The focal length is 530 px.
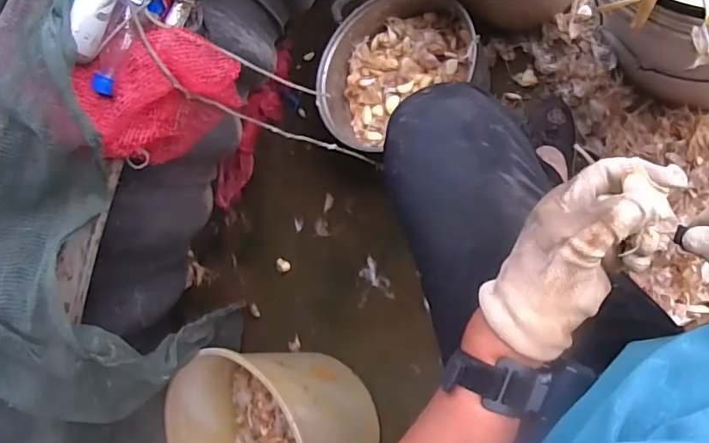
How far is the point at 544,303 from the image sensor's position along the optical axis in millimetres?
295

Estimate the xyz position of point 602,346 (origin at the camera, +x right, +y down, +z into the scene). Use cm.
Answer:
(18.2, 9.4, 35.5)

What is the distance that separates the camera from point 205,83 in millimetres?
507

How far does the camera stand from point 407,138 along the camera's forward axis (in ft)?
1.368

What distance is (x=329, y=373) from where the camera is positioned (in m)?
0.872

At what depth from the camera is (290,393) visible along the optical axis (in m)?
0.746

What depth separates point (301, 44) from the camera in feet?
3.600

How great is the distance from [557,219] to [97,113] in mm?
451

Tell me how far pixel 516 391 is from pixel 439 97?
0.776ft

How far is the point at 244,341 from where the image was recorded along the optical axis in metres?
1.095

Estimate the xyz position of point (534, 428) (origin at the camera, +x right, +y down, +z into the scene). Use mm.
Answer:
(116, 141, 324)

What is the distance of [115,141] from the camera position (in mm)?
497

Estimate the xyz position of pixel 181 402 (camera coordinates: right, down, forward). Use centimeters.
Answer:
(-32.0, 29.3, 85.1)

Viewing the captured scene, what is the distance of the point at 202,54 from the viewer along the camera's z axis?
1.639 feet
